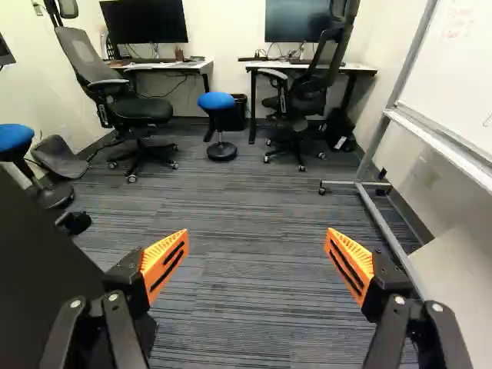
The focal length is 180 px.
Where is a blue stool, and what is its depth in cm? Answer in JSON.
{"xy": [214, 103], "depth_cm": 153.2}
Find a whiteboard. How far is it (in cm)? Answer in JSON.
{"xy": [448, 86], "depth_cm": 72.2}
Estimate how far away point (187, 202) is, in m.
1.452
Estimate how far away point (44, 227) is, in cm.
36.4
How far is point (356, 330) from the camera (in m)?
0.816
